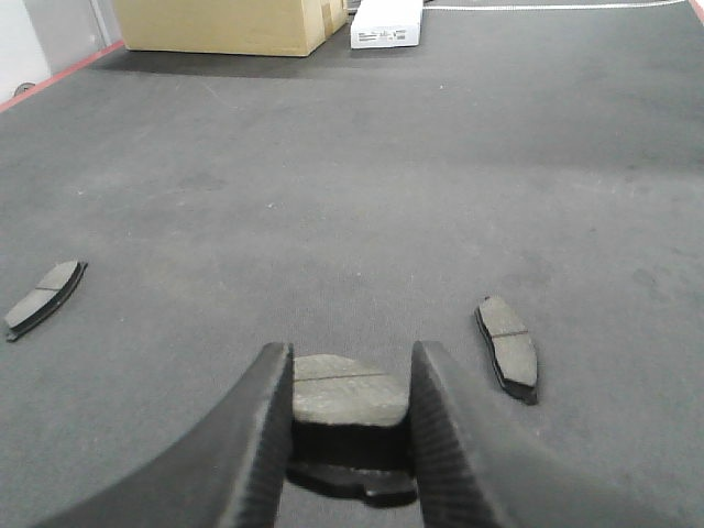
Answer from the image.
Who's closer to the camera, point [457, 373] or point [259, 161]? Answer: point [457, 373]
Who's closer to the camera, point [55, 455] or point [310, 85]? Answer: point [55, 455]
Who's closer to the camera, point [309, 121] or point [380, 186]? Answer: point [380, 186]
